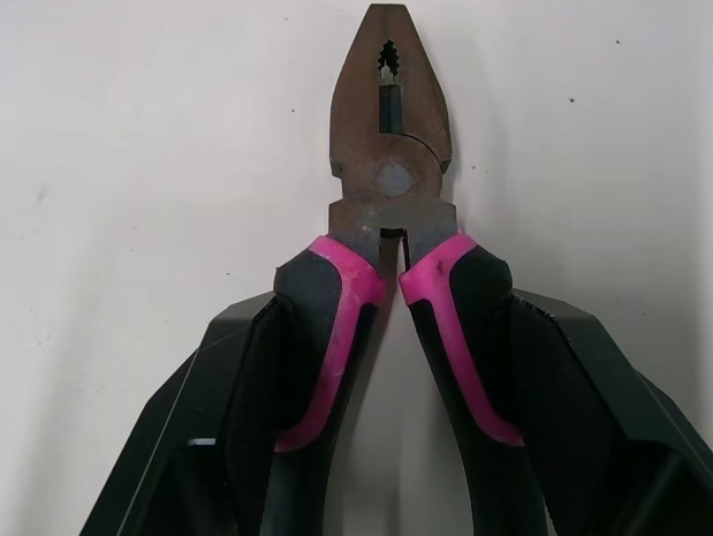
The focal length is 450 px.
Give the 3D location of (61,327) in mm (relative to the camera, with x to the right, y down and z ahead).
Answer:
(-68, 14, 103)

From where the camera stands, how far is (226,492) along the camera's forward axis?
0.06 metres

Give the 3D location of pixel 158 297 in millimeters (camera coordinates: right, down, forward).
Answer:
(-46, 7, 104)

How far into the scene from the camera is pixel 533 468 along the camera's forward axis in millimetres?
79

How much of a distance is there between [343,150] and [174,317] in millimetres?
54

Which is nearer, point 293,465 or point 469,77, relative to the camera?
point 293,465

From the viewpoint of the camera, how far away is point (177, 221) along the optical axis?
0.11 meters

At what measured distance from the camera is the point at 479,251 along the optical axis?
0.314 ft

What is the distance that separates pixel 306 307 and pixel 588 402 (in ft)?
0.17

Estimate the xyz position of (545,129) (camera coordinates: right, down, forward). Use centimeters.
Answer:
(4.7, -3.4, 11.2)

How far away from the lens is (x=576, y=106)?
4.50 inches

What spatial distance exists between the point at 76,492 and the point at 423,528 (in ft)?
0.24

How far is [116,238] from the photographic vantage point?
0.11 m

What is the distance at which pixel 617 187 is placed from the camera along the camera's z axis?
0.361 feet

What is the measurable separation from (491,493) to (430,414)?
1.8 centimetres

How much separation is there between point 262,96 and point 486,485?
10.0cm

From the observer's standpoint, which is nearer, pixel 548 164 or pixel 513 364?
pixel 513 364

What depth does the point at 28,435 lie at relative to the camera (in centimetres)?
9.8

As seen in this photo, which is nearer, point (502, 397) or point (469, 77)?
point (502, 397)

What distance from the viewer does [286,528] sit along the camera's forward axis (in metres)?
0.08

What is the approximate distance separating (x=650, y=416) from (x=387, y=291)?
0.05m
